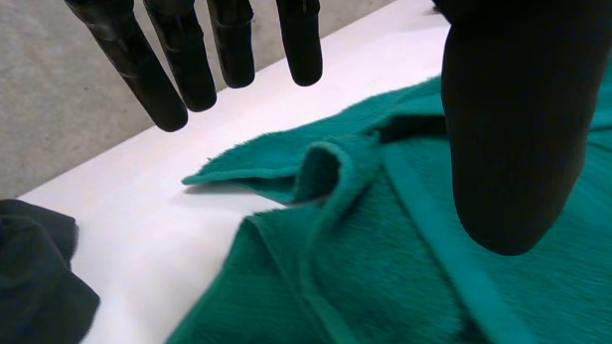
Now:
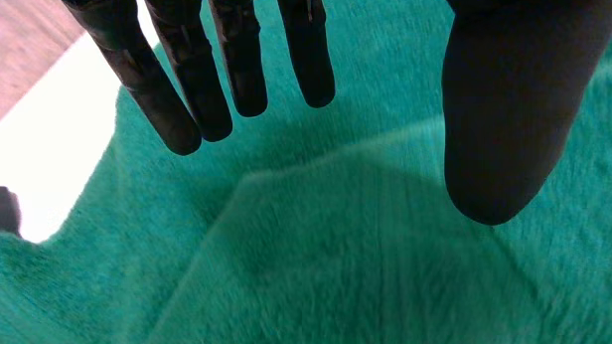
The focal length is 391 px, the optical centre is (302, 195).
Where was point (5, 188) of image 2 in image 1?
[73, 219]
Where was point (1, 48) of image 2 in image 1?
[110, 106]
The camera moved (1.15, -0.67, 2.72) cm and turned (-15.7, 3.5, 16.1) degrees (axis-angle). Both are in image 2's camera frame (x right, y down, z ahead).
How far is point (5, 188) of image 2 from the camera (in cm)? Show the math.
Match in image 1: (73, 219)
Lens distortion: small
Without the rotation = (73, 219) rotated by (15.7, -3.5, -16.1) degrees = (42, 180)
Shift in x = 42 − 5 = 37 px
Pixels from centre = 42 − 302 = -260 px
Depth = (focal length × move right − pixels from centre × move ahead) ÷ shift = (391 × 1.15 − (-260) × 2.72) ÷ 37 = (449.65 − (-707.2)) ÷ 37 = 1156.85 ÷ 37 = 31.3 cm
